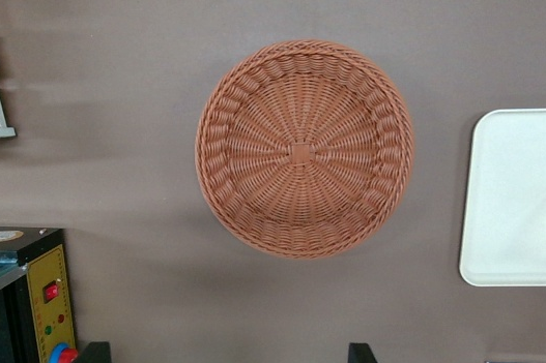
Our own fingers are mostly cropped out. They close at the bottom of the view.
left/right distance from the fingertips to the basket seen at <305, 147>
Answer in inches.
3.0 in right or so.
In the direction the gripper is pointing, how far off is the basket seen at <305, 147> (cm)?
I'd say 43.4 cm.
